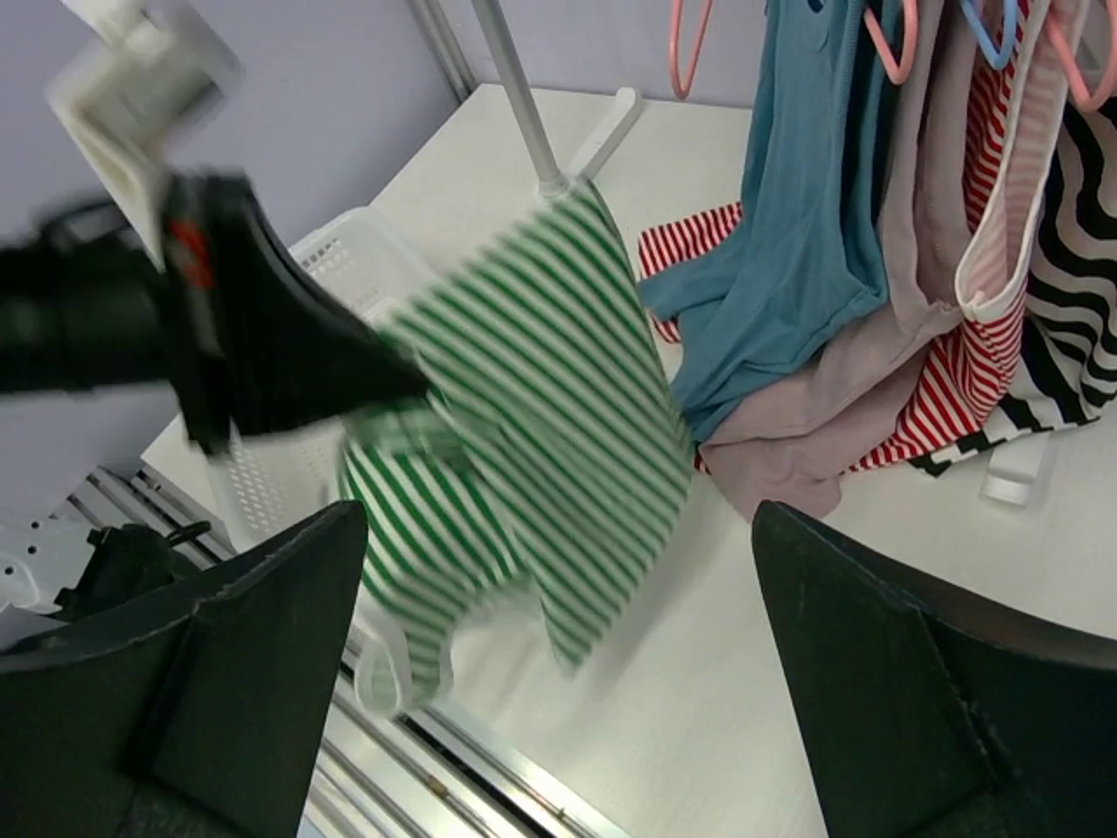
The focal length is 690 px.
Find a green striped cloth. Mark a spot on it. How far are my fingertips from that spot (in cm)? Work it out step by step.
Where the fingertips would meet: at (557, 515), depth ≈ 14.9 cm
Green striped cloth: at (536, 475), depth ≈ 33.4 cm
Ahead = object depth - fingertip depth = 33.4 - 14.9 = 18.5 cm
Right of the fingertips ≈ -1.2 cm
Down from the fingertips ≈ 0.5 cm
Total distance = √(ahead² + right² + down²) = √(18.5² + (-1.2)² + 0.5²) = 18.5 cm
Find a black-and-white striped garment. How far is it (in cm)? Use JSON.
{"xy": [1065, 384], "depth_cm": 48.0}
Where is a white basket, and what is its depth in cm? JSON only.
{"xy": [269, 484], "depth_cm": 63.9}
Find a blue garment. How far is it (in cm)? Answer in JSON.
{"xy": [758, 304], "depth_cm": 56.6}
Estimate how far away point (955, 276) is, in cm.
37.3
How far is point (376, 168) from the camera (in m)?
0.98
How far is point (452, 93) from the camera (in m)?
1.04
